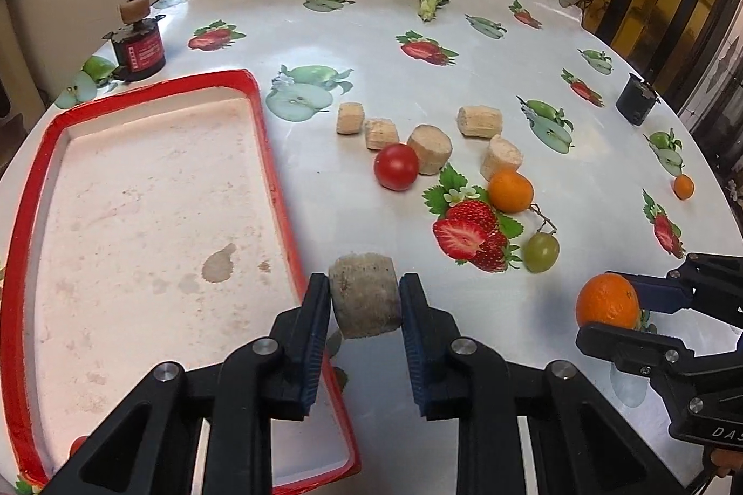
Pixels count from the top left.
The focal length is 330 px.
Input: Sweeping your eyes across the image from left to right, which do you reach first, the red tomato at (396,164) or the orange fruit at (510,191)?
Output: the red tomato
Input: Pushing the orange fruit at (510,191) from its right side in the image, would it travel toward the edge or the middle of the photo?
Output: the middle
